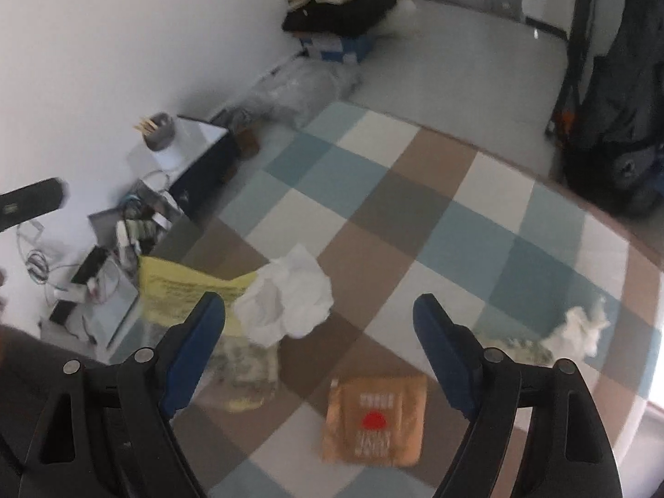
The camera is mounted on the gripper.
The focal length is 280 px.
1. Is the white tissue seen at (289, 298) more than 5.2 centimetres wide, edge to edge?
yes
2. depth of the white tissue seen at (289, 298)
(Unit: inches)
6.9 inches
